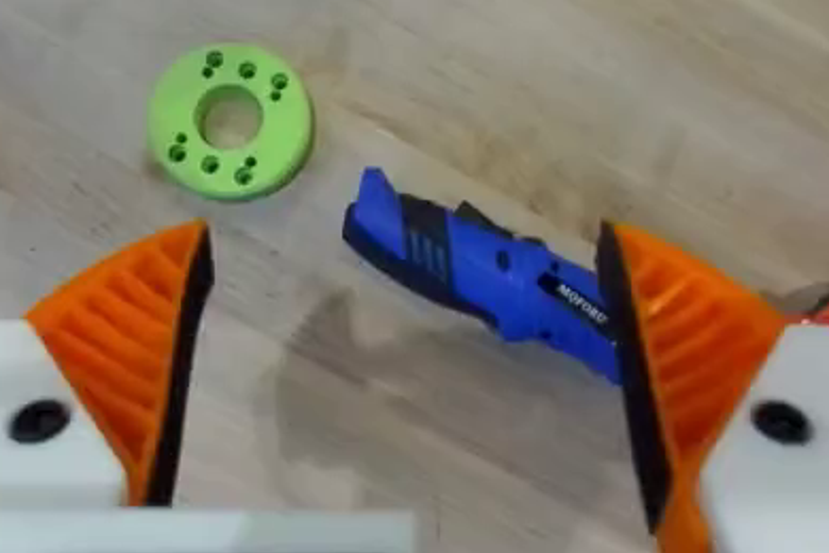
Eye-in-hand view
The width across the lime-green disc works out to eighty-eight millimetres.
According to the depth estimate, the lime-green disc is four hundred twenty-one millimetres from the camera.
